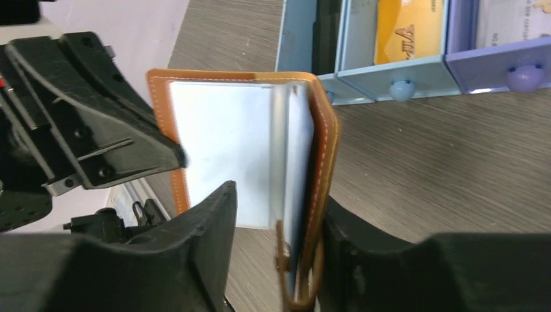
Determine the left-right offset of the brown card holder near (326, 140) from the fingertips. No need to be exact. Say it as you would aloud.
Right two centimetres
